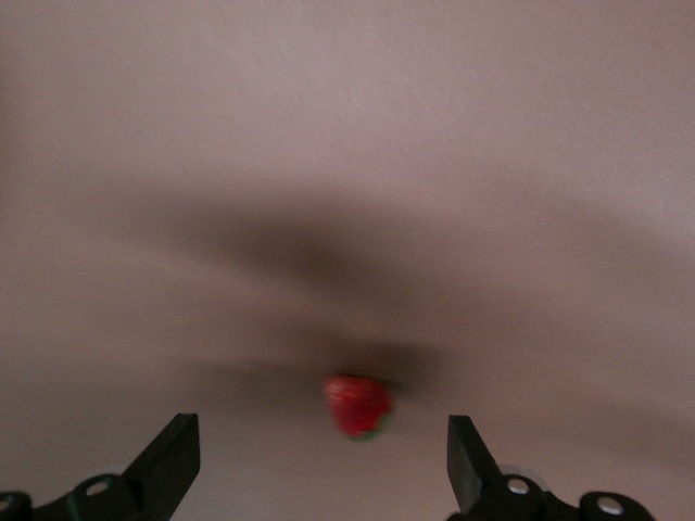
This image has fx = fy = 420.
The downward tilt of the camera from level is 75 degrees.
